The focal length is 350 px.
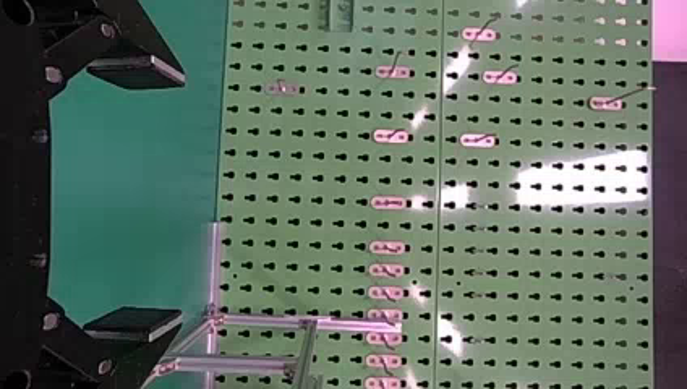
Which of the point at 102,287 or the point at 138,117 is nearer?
the point at 102,287

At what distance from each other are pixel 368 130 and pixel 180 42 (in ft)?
1.302

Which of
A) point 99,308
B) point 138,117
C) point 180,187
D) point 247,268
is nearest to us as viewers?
point 99,308

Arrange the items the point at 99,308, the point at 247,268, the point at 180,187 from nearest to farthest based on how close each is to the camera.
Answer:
the point at 99,308, the point at 180,187, the point at 247,268

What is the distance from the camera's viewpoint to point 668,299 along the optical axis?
0.867 metres

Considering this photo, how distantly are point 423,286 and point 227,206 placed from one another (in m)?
0.461

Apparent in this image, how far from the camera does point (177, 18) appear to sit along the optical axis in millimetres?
556

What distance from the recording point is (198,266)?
675mm

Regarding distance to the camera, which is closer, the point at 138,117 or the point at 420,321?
the point at 138,117

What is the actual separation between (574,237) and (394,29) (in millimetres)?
619

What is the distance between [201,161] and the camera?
0.668 metres

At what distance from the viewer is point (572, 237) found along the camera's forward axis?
0.782m

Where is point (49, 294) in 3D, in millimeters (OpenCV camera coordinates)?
(-274, 91, 324)

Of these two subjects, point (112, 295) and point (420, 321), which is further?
point (420, 321)

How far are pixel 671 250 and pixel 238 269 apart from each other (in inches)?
41.63

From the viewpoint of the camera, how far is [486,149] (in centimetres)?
78.2

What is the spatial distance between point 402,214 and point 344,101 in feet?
0.925

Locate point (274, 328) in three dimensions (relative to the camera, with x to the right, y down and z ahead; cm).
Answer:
(-14.6, 28.3, 75.1)

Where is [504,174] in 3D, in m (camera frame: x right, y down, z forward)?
(0.363, -0.051, 0.781)

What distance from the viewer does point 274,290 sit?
2.475 ft

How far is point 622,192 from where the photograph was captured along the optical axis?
80.1 centimetres

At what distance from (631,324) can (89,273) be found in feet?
3.363

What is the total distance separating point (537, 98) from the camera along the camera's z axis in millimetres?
790
